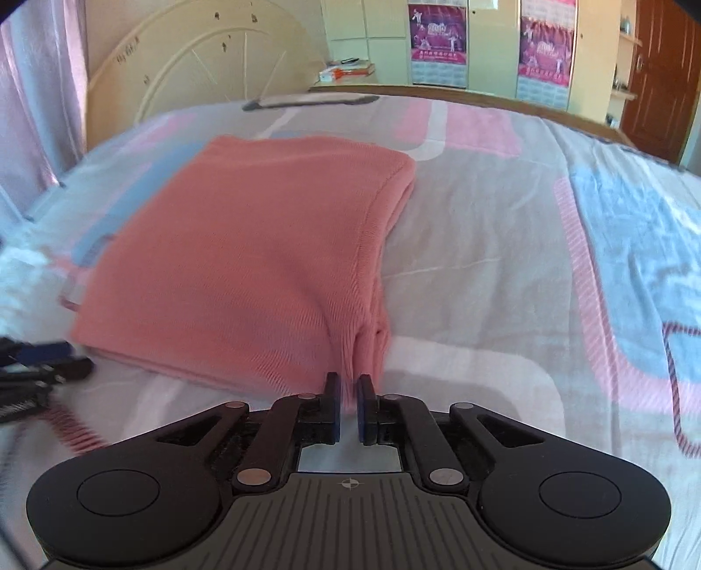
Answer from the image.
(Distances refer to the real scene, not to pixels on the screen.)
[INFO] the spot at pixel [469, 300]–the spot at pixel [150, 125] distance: 29.3in.
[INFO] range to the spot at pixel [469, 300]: 8.2in.
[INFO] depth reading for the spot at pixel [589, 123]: 51.2in.
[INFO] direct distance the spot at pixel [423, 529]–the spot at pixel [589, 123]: 84.5in.
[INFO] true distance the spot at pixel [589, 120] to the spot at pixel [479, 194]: 75.9in.
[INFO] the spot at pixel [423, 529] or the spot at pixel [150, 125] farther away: The spot at pixel [150, 125].
